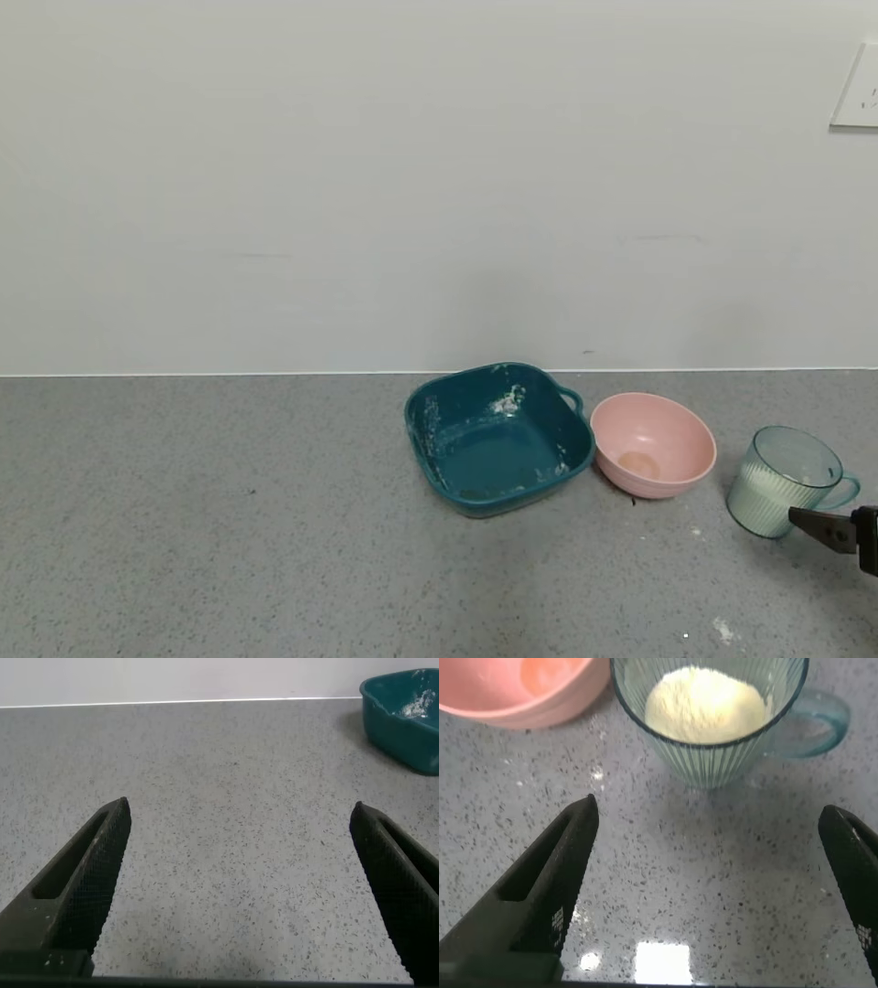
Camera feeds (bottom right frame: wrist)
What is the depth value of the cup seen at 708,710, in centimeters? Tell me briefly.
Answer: From the viewpoint of this photo, the cup seen at 708,710 is 17.5cm away.
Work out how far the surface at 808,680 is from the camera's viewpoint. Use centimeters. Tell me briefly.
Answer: Seen from the camera, the surface at 808,680 lies at a depth of 22.6cm.
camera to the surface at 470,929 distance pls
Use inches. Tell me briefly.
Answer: The z-distance from the camera to the surface at 470,929 is 2.7in.
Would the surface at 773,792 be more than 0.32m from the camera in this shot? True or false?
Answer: False
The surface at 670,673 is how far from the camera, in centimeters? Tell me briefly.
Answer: The distance between the lens and the surface at 670,673 is 17.9cm.
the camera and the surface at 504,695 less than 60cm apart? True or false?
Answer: True
